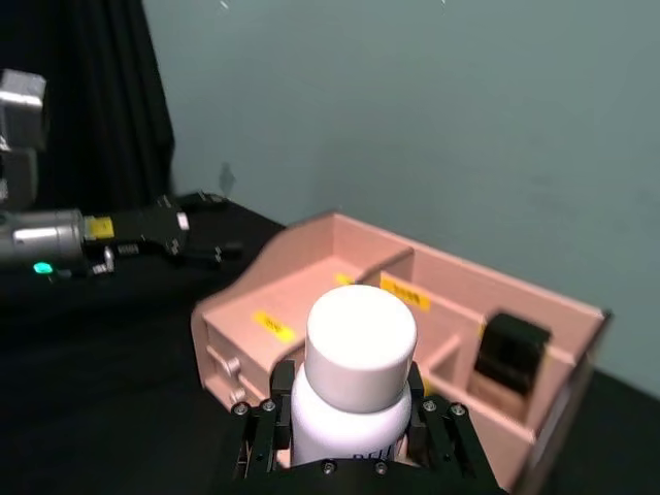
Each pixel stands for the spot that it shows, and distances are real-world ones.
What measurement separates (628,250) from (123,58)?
98.8cm

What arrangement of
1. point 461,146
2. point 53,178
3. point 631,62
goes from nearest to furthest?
point 631,62 → point 461,146 → point 53,178

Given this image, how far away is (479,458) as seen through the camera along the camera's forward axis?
118 mm

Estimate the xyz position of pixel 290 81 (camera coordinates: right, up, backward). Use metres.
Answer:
(-0.060, 0.268, -0.653)

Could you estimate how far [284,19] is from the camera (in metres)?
0.620

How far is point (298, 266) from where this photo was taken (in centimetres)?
44.0

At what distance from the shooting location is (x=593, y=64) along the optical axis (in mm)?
368

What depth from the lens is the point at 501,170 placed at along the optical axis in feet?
1.501

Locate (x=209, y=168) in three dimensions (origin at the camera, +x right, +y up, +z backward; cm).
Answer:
(-26.6, 18.0, -91.9)

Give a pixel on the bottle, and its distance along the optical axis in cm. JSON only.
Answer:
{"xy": [356, 352], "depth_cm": 11.7}

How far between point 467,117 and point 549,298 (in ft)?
0.808

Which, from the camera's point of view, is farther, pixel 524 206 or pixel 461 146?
pixel 461 146

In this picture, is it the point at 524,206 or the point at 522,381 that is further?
the point at 524,206

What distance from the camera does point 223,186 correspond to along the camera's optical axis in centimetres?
90.3

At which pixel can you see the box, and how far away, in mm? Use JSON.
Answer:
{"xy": [310, 270], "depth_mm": 446}

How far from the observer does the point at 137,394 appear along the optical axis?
389 millimetres

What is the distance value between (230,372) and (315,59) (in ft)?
1.544

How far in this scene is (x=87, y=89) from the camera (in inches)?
35.19

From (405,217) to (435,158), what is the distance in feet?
0.317
